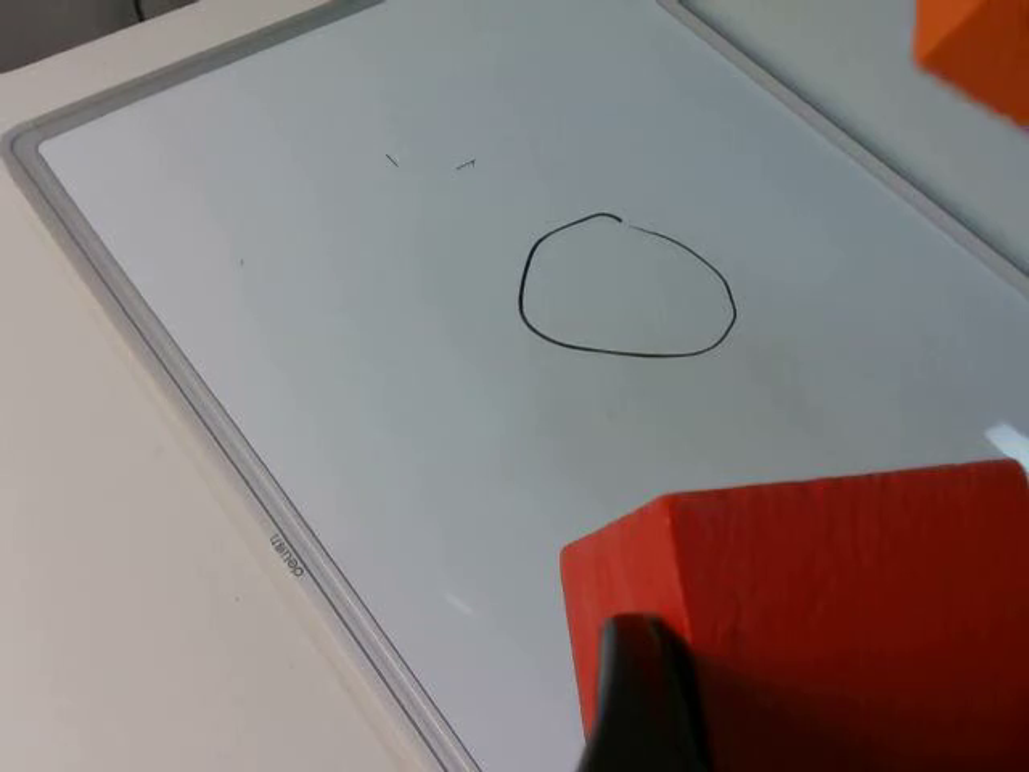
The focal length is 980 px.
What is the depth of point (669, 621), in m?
0.119
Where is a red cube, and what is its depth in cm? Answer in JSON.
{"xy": [820, 618], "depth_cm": 11.4}
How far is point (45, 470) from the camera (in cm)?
42.4
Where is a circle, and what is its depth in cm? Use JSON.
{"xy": [627, 288], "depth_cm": 49.3}
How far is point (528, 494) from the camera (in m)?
0.428
